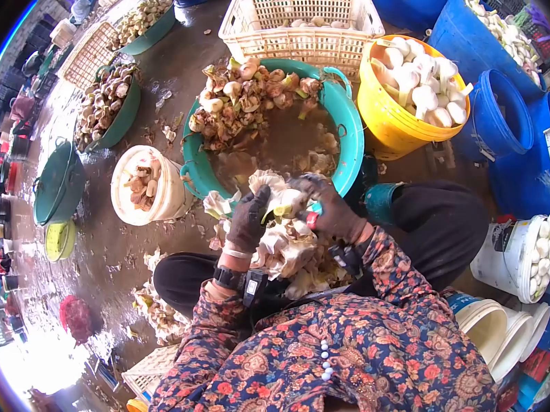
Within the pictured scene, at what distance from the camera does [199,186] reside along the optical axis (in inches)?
23.04

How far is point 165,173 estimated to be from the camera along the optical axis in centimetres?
55.7

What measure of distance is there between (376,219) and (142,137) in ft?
3.382

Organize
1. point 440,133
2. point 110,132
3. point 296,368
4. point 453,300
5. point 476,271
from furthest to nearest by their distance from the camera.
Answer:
point 110,132
point 476,271
point 453,300
point 440,133
point 296,368

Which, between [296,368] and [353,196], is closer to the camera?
[296,368]

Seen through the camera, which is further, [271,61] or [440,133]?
[271,61]

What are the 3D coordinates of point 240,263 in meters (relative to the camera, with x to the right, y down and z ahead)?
(-0.062, 0.104, 0.370)

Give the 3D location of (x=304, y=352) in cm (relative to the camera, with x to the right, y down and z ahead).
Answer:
(3.2, 16.5, 19.6)

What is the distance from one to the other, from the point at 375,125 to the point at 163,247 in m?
0.893

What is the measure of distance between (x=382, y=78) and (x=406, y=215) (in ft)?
1.054

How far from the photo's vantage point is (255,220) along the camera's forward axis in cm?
37.5

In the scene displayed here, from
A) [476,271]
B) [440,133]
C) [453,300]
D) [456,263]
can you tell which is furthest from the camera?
[476,271]

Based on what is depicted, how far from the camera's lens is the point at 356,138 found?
0.549 m

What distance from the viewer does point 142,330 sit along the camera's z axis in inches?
32.63

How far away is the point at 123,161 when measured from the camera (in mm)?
592

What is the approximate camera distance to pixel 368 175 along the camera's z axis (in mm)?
639

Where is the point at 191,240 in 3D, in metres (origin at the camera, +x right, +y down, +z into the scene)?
(-0.327, 0.133, 0.780)

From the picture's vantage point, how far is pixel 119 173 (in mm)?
599

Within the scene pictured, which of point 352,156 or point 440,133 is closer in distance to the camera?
point 440,133

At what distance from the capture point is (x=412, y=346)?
0.492 ft

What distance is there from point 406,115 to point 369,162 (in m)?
0.298

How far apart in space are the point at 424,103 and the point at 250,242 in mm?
453

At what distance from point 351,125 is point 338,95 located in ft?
0.346
